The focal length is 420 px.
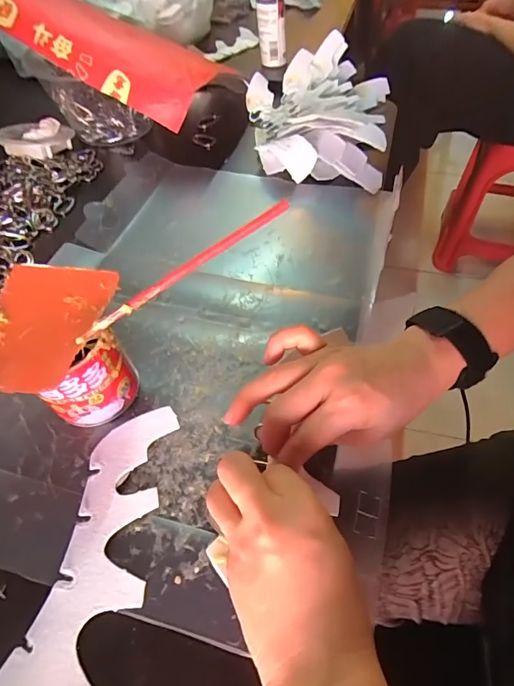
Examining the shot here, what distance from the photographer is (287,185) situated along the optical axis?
49.5cm

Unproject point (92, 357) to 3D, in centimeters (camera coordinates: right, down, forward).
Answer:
(-10.3, 1.0, 28.2)

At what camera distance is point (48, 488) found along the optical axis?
302 mm

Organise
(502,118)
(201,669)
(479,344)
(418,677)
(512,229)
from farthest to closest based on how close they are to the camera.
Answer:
(512,229), (502,118), (418,677), (479,344), (201,669)

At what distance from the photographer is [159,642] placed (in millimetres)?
235

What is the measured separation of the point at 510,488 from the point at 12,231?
53.3 centimetres

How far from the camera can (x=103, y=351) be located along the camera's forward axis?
0.944 ft

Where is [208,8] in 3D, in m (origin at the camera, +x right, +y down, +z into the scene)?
(-0.069, -0.520, 0.704)

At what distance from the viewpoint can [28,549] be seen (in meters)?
0.28

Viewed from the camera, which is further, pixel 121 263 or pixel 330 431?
pixel 121 263

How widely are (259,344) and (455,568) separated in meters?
0.23

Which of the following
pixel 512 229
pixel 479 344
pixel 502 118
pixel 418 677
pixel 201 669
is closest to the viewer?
pixel 201 669

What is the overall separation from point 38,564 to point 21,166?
1.498ft

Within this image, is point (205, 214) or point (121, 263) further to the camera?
point (205, 214)

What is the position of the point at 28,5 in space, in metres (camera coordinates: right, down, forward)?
(-0.234, -0.349, 0.488)

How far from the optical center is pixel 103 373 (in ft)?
0.96

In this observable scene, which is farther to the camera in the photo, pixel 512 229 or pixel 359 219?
pixel 512 229

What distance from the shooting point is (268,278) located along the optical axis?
0.41 metres

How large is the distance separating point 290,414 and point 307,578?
9.5cm

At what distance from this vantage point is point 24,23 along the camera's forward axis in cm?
49.2

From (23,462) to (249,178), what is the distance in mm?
377

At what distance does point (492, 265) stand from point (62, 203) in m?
1.40

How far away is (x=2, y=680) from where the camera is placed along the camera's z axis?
234mm
